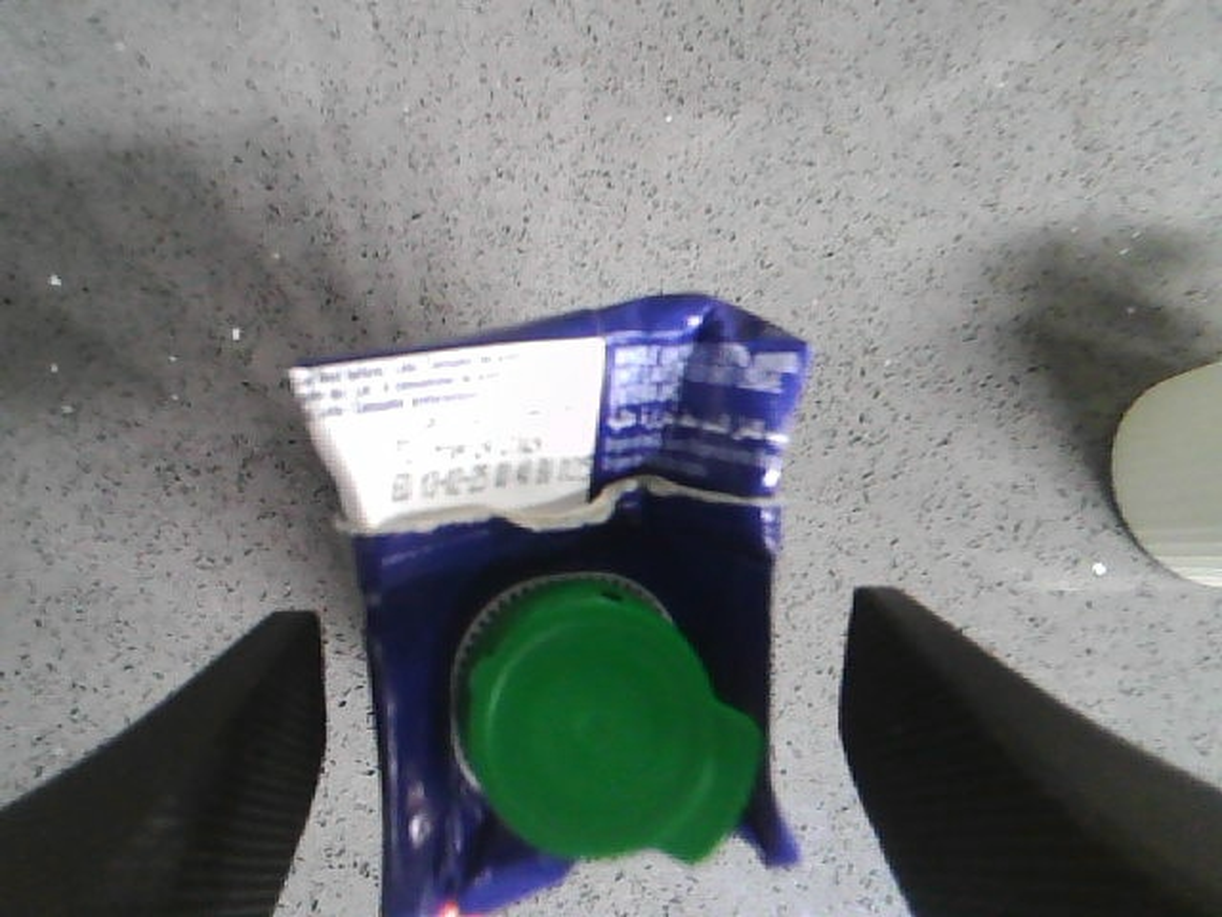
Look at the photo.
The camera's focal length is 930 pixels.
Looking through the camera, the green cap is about 0.113m away.
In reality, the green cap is 0.040m wide.
